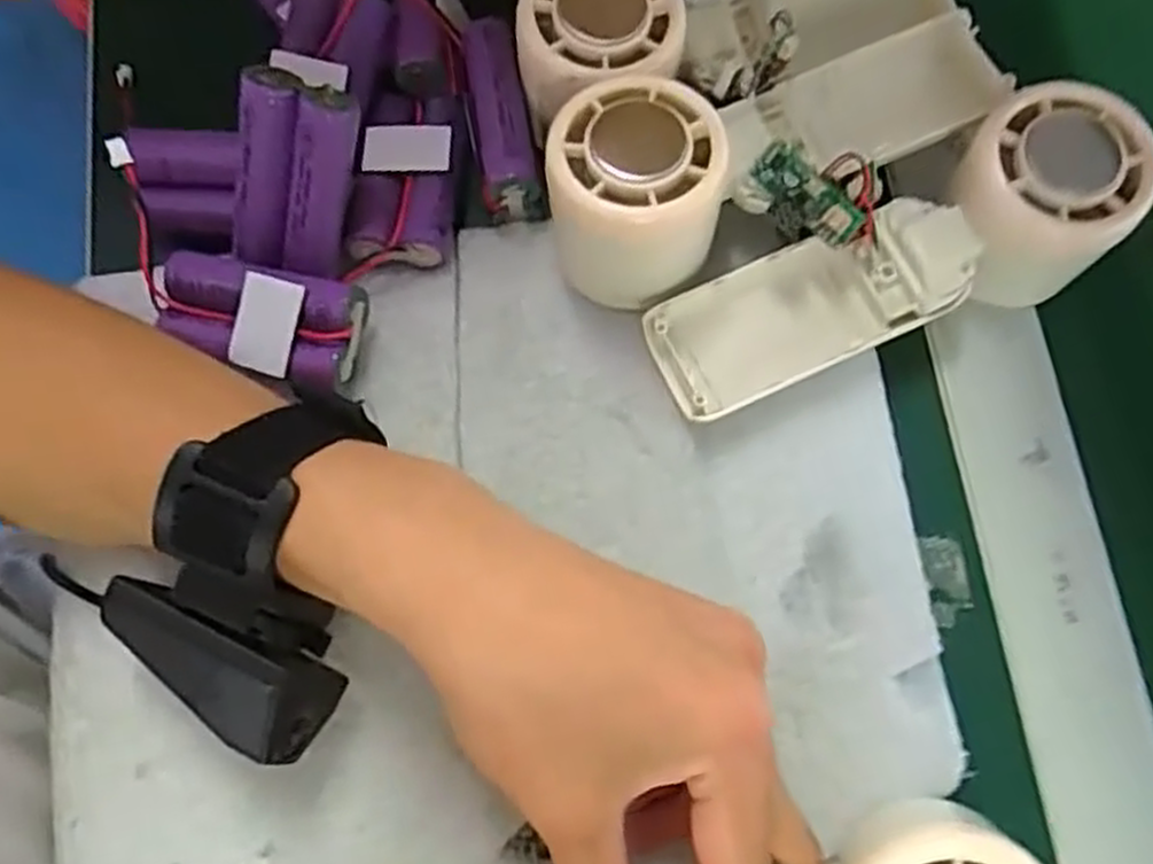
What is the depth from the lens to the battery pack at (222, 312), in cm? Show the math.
Edge pixels: (157, 297), (362, 344)
True size parallel to the image plane ≈ 6.9 cm
Apparent size = √((362 - 157)² + (344 - 297)²) = 210 px
Focal length ≈ 900 px
Distance from the camera = focal length · true size / apparent size = 900 · 6.9 / 210 = 29.6 cm
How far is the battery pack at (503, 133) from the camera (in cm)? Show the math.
Edge pixels: (480, 19), (518, 222)
True size parallel to the image plane ≈ 7.2 cm
Apparent size = √((518 - 480)² + (222 - 19)²) = 207 px
Distance from the camera = focal length · true size / apparent size = 900 · 7.2 / 207 = 31.3 cm
